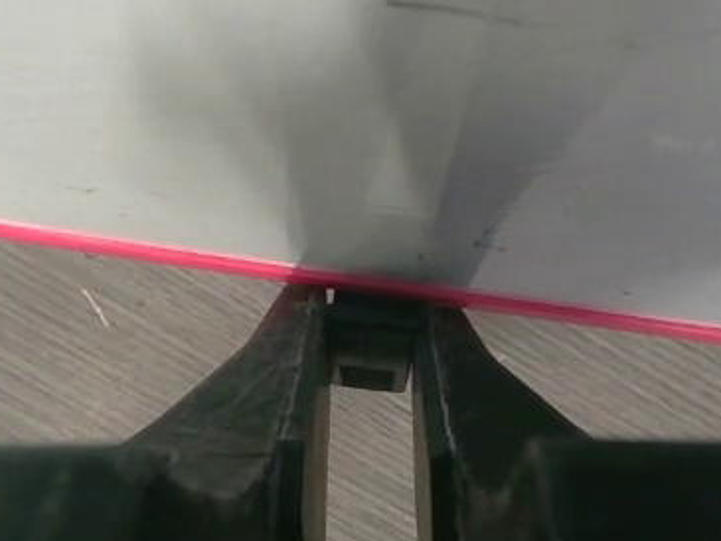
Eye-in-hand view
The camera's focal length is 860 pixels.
Query: Using depth, how far is the spot at pixel (30,326) from the spot at pixel (232,320)? Roughly is fine.
Result: 45 millimetres
Query: Using depth, how far is the spot at pixel (303,466) from the spot at pixel (409,524)? Roughly is fine.
Result: 125 millimetres
Query: Using depth, how far is the spot at pixel (52,354) from the spot at pixel (68,401)? Roughly is fine.
Result: 13 millimetres
Query: Measure how much further back the spot at pixel (30,326) is relative to the spot at pixel (303,466). Roughly is fine.
Result: 106 millimetres
Query: Tell me the distance from the viewpoint to the spot at pixel (216,356). Roughly is fine.
Result: 181 millimetres
